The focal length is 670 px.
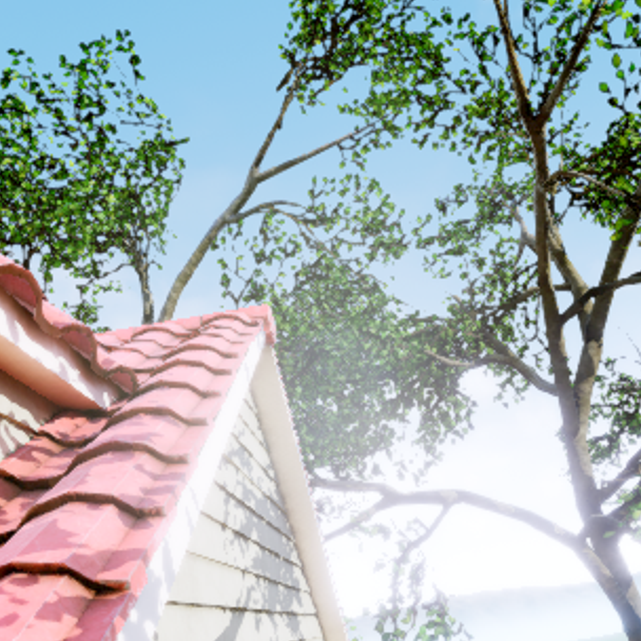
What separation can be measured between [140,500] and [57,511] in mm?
249

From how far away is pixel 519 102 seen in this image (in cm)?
1033

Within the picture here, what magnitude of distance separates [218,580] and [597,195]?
555 inches

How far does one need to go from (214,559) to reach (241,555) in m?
0.75

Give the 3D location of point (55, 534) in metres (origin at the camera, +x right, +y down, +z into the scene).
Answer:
(-0.75, 0.62, 1.90)

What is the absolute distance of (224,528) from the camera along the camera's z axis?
4076 mm

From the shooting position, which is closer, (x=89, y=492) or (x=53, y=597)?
(x=53, y=597)

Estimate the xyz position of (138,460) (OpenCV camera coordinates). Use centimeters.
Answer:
(-66, 53, 247)

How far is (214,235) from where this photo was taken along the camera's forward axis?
21.9 metres

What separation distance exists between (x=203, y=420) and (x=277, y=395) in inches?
125

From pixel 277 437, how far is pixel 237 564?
2.27 meters

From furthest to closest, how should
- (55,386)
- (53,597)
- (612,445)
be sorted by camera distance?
(612,445)
(55,386)
(53,597)

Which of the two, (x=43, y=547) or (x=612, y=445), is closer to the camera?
(x=43, y=547)

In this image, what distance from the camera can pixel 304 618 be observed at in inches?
261

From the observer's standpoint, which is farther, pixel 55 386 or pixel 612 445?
pixel 612 445

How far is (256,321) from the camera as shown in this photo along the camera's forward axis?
536cm

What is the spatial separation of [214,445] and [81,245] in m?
15.4

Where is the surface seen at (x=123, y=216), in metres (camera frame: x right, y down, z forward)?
(-5.48, -2.70, 20.16)

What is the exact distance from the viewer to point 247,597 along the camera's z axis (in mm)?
4242

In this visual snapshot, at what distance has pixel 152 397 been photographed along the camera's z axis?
124 inches

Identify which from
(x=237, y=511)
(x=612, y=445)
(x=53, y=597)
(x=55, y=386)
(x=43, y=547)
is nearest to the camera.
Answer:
(x=53, y=597)

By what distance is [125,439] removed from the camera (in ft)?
8.53

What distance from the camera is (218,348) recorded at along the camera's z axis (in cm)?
417
